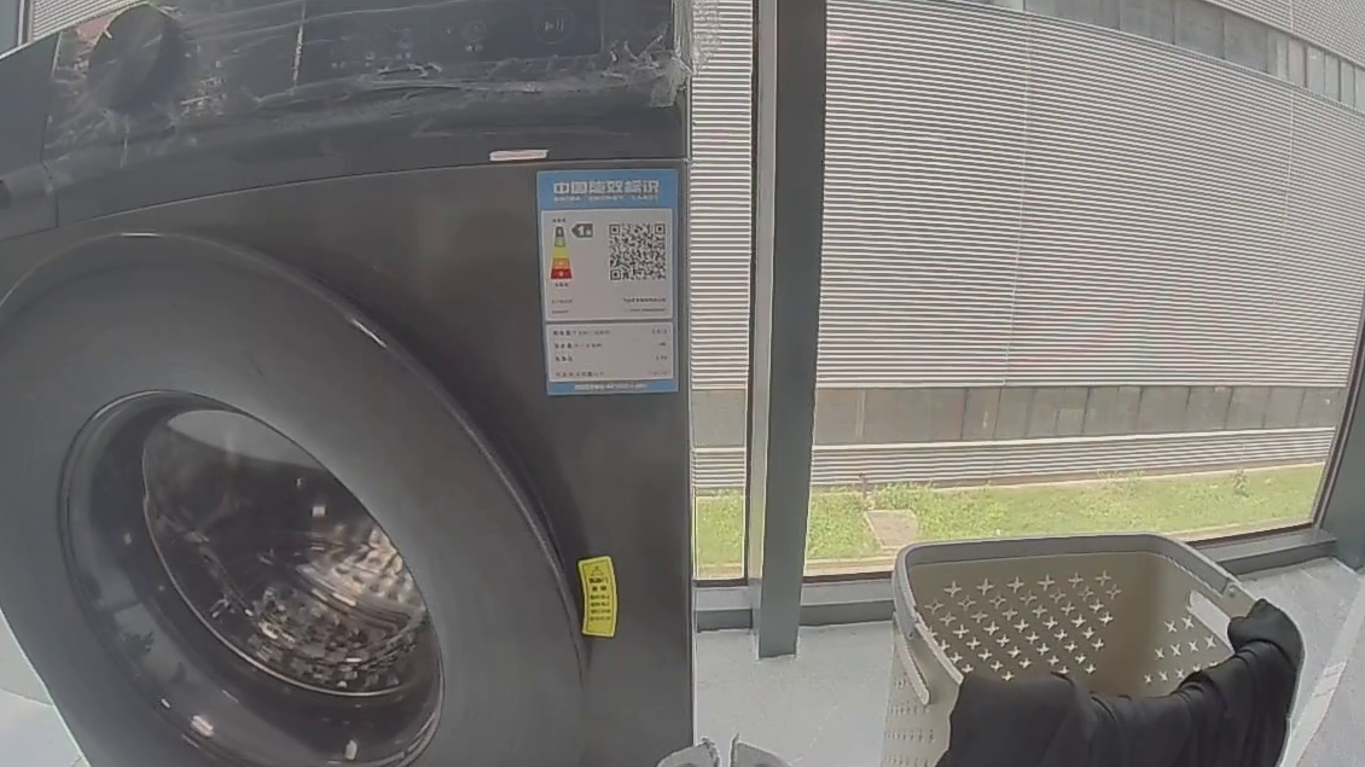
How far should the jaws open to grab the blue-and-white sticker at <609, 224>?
Approximately 6.2 centimeters.
